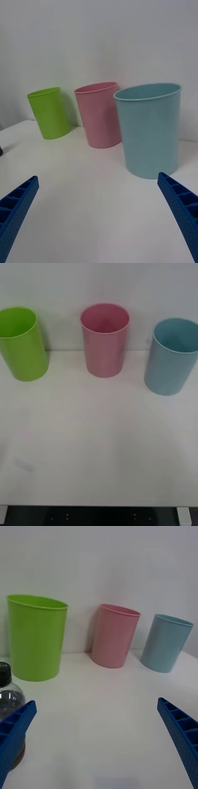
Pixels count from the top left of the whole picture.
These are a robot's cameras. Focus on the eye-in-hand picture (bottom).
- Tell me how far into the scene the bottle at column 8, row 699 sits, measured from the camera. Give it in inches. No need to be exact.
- 8 inches, roughly.
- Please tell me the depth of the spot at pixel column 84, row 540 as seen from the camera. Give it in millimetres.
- 521 millimetres.
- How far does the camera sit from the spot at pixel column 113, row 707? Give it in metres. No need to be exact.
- It's 0.44 metres away.
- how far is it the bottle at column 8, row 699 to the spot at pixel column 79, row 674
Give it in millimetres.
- I get 350 millimetres.
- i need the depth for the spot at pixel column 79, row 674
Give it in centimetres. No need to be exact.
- Its depth is about 56 centimetres.
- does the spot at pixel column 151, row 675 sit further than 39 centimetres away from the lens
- yes
